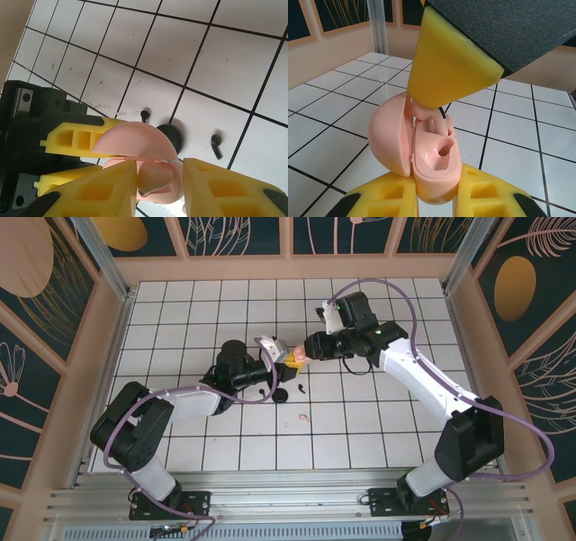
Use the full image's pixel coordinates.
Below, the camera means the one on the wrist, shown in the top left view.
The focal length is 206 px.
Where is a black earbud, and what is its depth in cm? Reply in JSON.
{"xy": [216, 145], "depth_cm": 26.9}
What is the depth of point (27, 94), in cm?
14.8
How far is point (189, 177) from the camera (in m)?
0.074
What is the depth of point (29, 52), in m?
0.531
